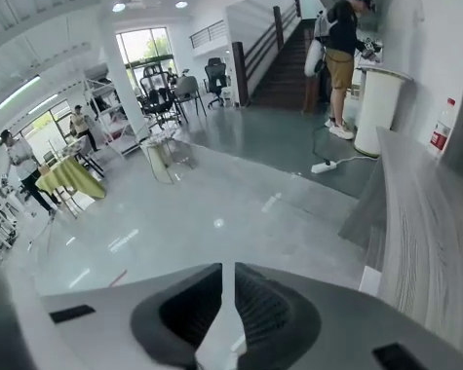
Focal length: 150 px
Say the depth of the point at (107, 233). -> I'd estimate 3.8 ft.
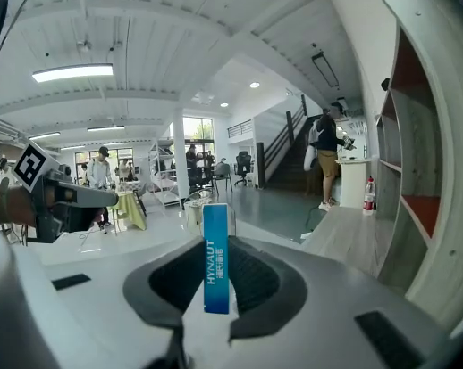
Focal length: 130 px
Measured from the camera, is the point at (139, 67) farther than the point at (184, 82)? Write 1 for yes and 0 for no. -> 0
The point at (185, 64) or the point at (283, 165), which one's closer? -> Looks like the point at (185, 64).
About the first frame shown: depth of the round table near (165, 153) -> Close to 6.0 ft.
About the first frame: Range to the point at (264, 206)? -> 3.8 ft, roughly.
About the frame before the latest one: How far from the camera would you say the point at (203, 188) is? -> That's 4.7 ft.
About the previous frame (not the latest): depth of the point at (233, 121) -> Roughly 6.8 ft from the viewpoint.
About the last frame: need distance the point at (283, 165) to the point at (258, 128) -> It's about 4.4 ft.
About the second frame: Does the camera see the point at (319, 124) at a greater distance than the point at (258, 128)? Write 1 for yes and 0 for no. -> 0
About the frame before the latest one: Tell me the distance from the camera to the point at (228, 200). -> Looks like 4.2 ft.
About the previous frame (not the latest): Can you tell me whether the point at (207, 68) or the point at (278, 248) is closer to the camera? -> Should be the point at (278, 248).
